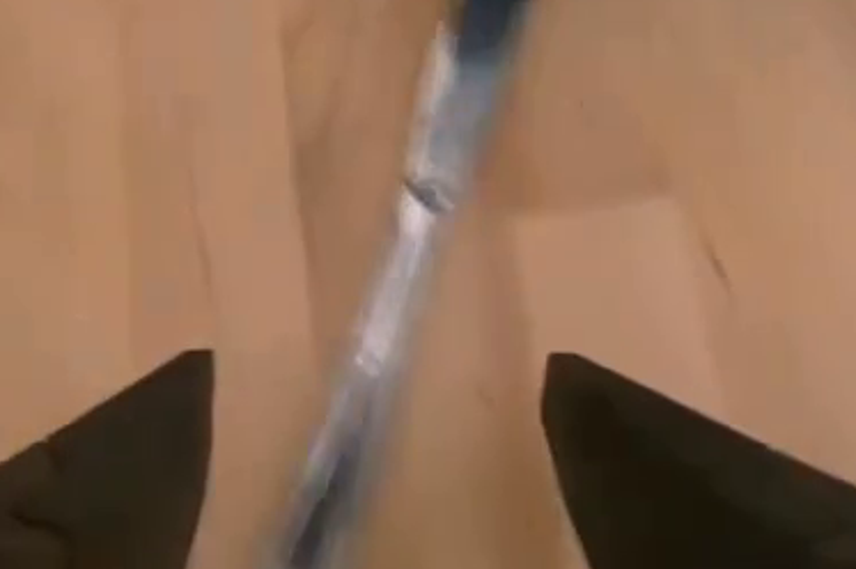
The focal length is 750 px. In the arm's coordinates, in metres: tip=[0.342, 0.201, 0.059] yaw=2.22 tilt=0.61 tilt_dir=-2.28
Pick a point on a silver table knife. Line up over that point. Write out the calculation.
Silver table knife: at (418, 225)
Where the gripper would land: (406, 400)
Error right in the image ≈ 0.004 m
Error up in the image ≈ 0.041 m
Image right, in the arm's axes = (cos(yaw), sin(yaw)) = (cos(2.22), sin(2.22)) = (-0.605, 0.797)
Image up, in the arm's axes = (-sin(yaw), cos(yaw)) = (-0.797, -0.605)
Move = error right × image right + error up × image up = 0.004 × (-0.605, 0.797) + 0.041 × (-0.797, -0.605) = (-0.035, -0.022) m
Goal = tip + move = (0.342, 0.201) + (-0.035, -0.022) = (0.307, 0.179) m
Length of the move = √((-0.035)² + (-0.022)²) = 0.041 m
Lined up to begin with (within 0.02 m)? 0.041 ≥ 0.02, so no
